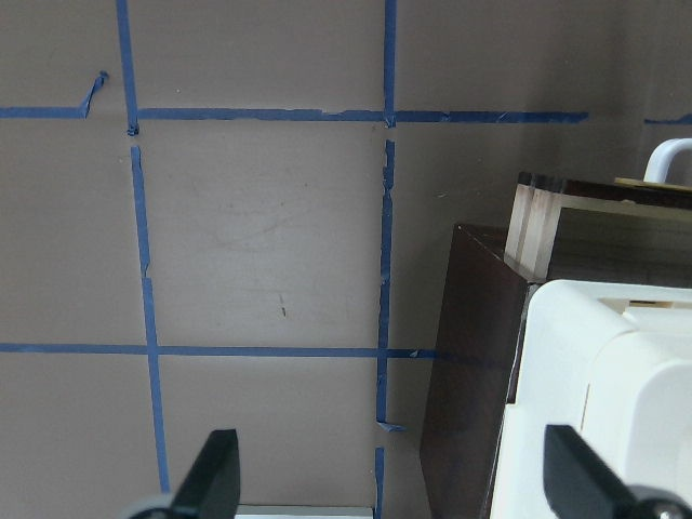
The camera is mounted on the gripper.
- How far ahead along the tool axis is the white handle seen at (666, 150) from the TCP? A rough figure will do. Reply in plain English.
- Counting only the direction the gripper points, the white handle seen at (666, 150) is ahead of the jaw tips by 0.26 meters.
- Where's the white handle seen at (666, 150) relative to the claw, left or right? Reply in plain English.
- The lateral correction needed for the white handle seen at (666, 150) is to the right.
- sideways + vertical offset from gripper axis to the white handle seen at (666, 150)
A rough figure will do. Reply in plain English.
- The alignment correction needed for the white handle seen at (666, 150) in the tool frame is 0.24 meters to the right and 0.12 meters up.
